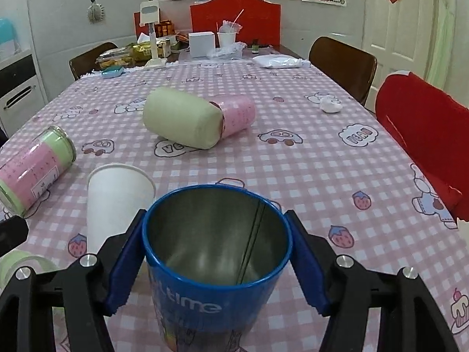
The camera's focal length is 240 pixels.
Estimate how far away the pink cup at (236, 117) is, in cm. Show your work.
True size ≈ 5.6 cm
Edge pixels: (230, 95), (241, 131)
Apparent size = √((241 − 230)² + (131 − 95)²) = 38 px
Depth = focal length × true size / apparent size = 240 × 5.6 / 38 = 35.4 cm
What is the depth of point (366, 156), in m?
0.318
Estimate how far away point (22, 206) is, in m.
0.227
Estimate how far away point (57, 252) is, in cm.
20.5
